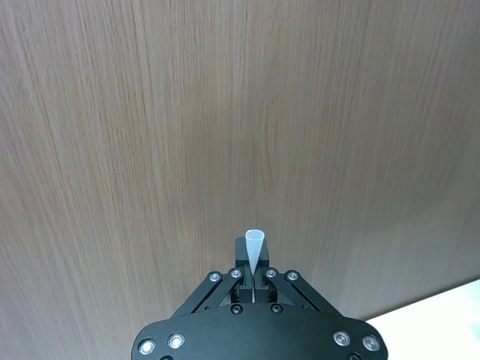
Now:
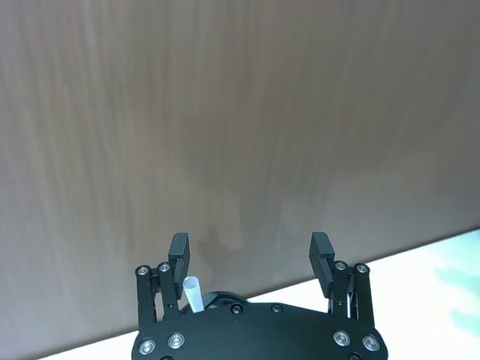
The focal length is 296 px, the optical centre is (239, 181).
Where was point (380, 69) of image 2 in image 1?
[355, 167]
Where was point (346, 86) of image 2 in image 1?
[329, 184]
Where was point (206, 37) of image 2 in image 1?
[219, 176]
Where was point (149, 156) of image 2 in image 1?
[184, 258]
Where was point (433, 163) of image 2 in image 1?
[418, 223]
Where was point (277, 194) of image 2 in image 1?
[285, 269]
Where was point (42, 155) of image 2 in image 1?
[109, 269]
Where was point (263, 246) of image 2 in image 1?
hidden
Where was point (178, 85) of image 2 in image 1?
[202, 208]
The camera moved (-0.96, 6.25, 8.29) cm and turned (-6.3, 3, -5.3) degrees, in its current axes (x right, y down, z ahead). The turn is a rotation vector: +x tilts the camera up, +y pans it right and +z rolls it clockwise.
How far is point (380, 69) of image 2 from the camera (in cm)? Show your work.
Same point in image 1: (355, 167)
Lens distortion: small
Corrected for the turn = (355, 167) rotated by (6.3, -3, 5.3) degrees = (341, 145)
Disparity in y = 145 - 69 = 76 px
Pixels from centre = 145 - 181 = -36 px
Depth = (focal length * move down - pixels from centre * move ahead) / disparity = (296 * 6.25 - (-36) * 8.29) / 76 = (1850 - (-298.44)) / 76 = 2148.44 / 76 = 28.3 cm
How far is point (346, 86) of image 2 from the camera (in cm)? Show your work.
Same point in image 1: (329, 184)
Lens distortion: small
Corrected for the turn = (329, 184) rotated by (6.3, -3, 5.3) degrees = (313, 159)
Disparity in y = 159 - 86 = 73 px
Pixels from centre = 159 - 181 = -22 px
Depth = (focal length * move down - pixels from centre * move ahead) / disparity = (296 * 6.25 - (-22) * 8.29) / 73 = (1850 - (-182.38)) / 73 = 2032.38 / 73 = 27.8 cm
